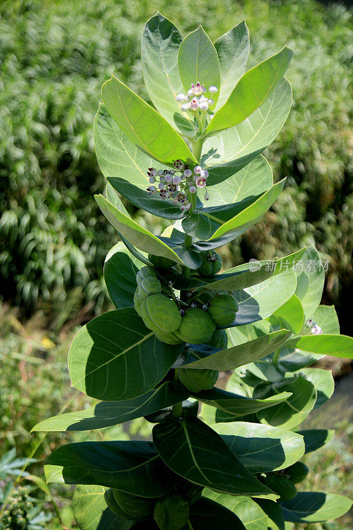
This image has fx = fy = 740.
I want to know how far the round green fruit at (134, 505) is from the camera.
(A) 0.50m (B) 0.91m
(B) 0.91m
Give me the range from the camera to the flower cluster at (177, 183).
(A) 0.80m (B) 1.29m (C) 2.10m (D) 3.40m
(A) 0.80m
the depth at the green leaf at (116, 410)?
(A) 0.61m (B) 0.41m (C) 0.90m
(C) 0.90m
